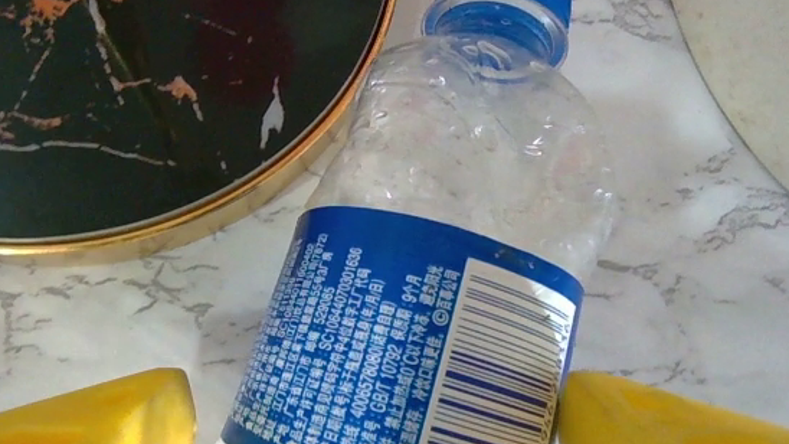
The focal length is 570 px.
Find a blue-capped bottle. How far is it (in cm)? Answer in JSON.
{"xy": [389, 434], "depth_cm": 7.6}
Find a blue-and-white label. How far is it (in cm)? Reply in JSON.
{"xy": [398, 392], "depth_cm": 7.8}
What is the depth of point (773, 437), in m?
0.069
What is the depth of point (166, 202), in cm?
11.2
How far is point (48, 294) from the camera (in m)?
0.124
